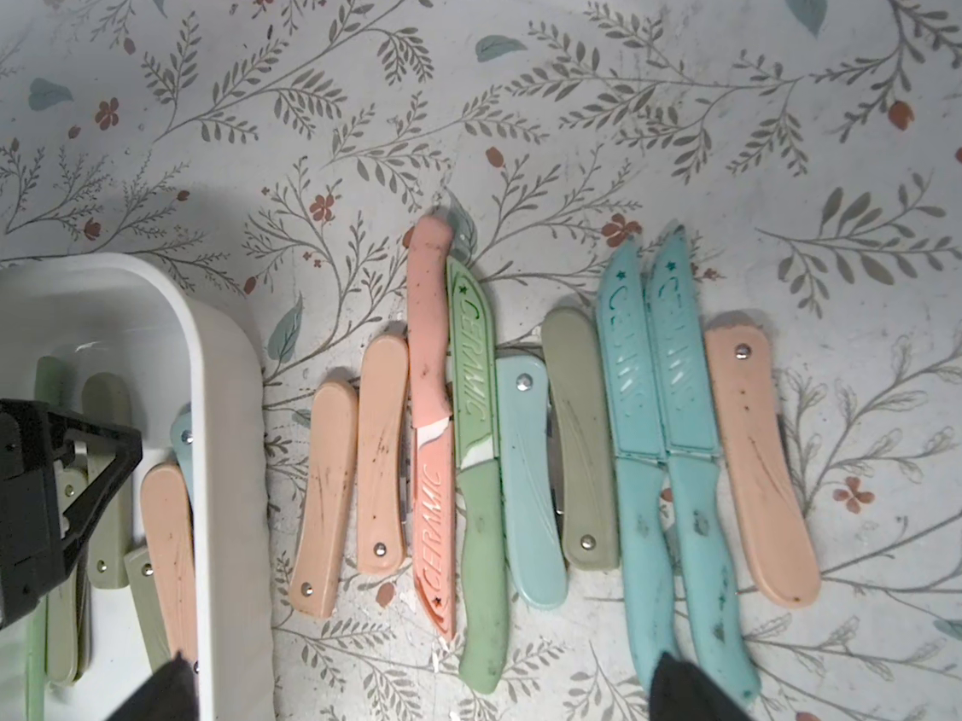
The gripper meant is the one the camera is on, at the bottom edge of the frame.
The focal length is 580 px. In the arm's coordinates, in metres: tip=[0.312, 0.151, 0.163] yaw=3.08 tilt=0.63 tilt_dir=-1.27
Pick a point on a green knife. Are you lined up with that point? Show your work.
Green knife: pixel (468, 304)
Going straight down, the gripper lands at: (527, 546)
Offset right in the picture ≈ -0.025 m
Offset up in the picture ≈ 0.096 m
Picture right, in the arm's axes = (cos(yaw), sin(yaw)) = (cos(3.08), sin(3.08)) = (-0.998, 0.062)
Picture up, in the arm's axes = (-sin(yaw), cos(yaw)) = (-0.062, -0.998)
Move = offset right × picture right + offset up × picture up = -0.025 × (-0.998, 0.062) + 0.096 × (-0.062, -0.998) = (0.019, -0.097) m
New position = tip + move = (0.312, 0.151) + (0.019, -0.097) = (0.331, 0.054) m
Length of the move = √(0.019² + (-0.097)²) = 0.099 m
Lined up (within 0.02 m)? 0.099 ≥ 0.02, so no
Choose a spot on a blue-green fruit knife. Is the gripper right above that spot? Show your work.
Blue-green fruit knife: pixel (673, 300)
Going straight down, the gripper lands at: (527, 546)
Offset right in the picture ≈ 0.059 m
Offset up in the picture ≈ 0.092 m
Picture right, in the arm's axes = (cos(yaw), sin(yaw)) = (cos(3.08), sin(3.08)) = (-0.998, 0.062)
Picture up, in the arm's axes = (-sin(yaw), cos(yaw)) = (-0.062, -0.998)
Move = offset right × picture right + offset up × picture up = 0.059 × (-0.998, 0.062) + 0.092 × (-0.062, -0.998) = (-0.065, -0.088) m
New position = tip + move = (0.312, 0.151) + (-0.065, -0.088) = (0.247, 0.063) m
Length of the move = √((-0.065)² + (-0.088)²) = 0.109 m
Lined up (within 0.02 m)? 0.109 ≥ 0.02, so no
